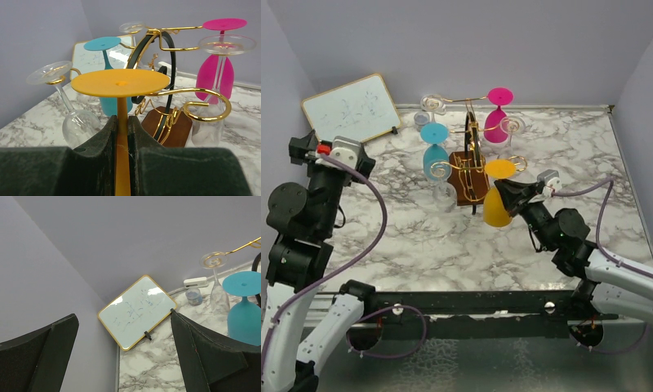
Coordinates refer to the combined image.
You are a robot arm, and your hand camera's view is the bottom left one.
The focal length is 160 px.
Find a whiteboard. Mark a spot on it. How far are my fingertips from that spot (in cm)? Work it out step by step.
Where the fingertips would meet: at (124, 316), depth ≈ 14.9 cm
Whiteboard: at (136, 310), depth ≈ 69.4 cm
Forward = object depth - fingertip depth = 69.4 - 14.9 = 54.5 cm
Right of the fingertips ≈ 2.8 cm
Down from the fingertips ≈ 4.4 cm
Total distance = √(forward² + right² + down²) = √(54.5² + 2.8² + 4.4²) = 54.7 cm
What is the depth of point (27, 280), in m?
0.44
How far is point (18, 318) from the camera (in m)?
0.37
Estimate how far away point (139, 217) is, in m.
0.58
